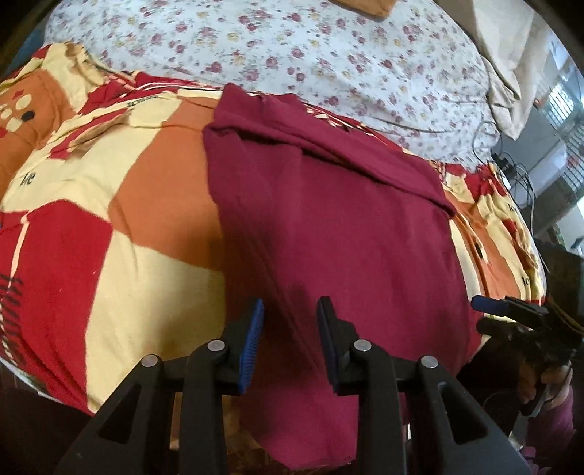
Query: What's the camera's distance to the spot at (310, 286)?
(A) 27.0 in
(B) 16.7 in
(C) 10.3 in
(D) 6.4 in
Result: (D) 6.4 in
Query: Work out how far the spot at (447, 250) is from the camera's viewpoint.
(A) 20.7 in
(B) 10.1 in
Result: (B) 10.1 in
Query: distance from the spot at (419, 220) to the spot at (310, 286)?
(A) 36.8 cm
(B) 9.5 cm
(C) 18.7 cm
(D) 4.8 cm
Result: (C) 18.7 cm
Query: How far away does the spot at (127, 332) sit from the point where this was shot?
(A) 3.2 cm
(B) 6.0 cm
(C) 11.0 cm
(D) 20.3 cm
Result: (C) 11.0 cm
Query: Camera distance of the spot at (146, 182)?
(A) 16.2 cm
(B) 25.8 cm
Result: (A) 16.2 cm
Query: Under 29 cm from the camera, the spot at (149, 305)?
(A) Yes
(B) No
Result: (A) Yes
